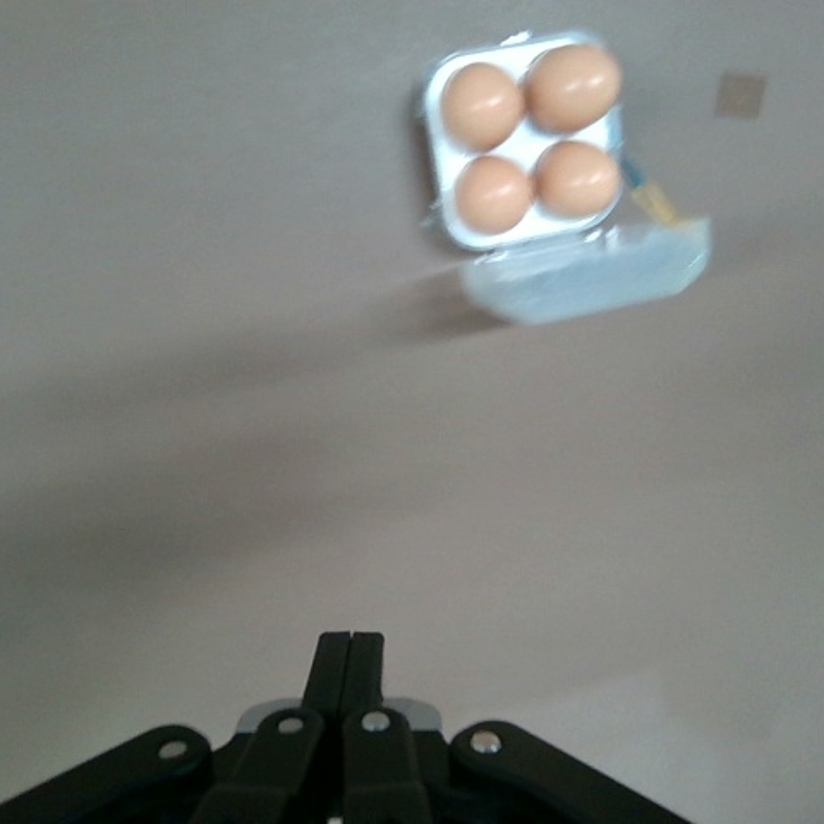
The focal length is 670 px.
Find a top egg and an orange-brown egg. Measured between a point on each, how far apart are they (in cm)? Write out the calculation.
Top egg: at (572, 84), depth: about 33.0 cm
Orange-brown egg: at (481, 98), depth: about 33.0 cm
Difference across the image: about 4.6 cm
Depth difference = 33.0 - 33.0 = 0.0 cm
Straight-line distance = sqrt(difference across the image^2 + depth difference^2) = sqrt(4.6^2 + 0.0^2) = 4.6 cm
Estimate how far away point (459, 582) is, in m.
0.475
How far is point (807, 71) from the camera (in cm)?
39.3
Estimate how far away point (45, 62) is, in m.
0.339
